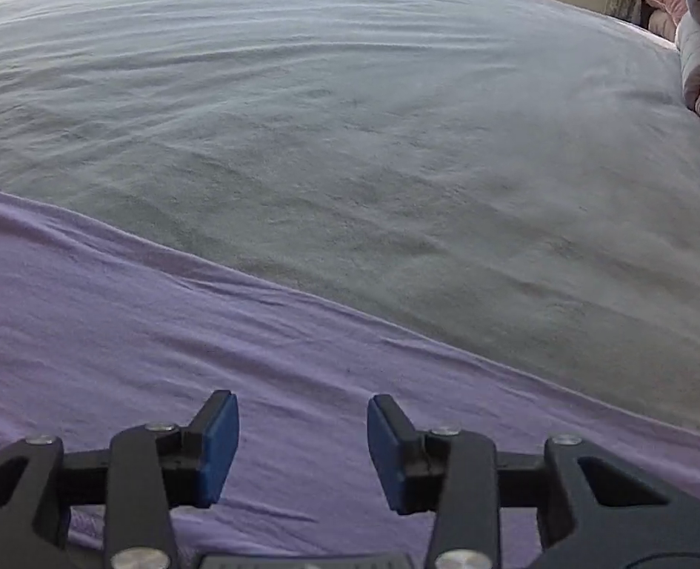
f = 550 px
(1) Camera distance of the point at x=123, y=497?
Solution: 6.9 cm
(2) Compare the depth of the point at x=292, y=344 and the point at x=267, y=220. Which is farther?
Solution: The point at x=267, y=220
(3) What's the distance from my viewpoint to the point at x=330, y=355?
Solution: 22.6 cm
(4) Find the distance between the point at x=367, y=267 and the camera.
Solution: 27.3 cm
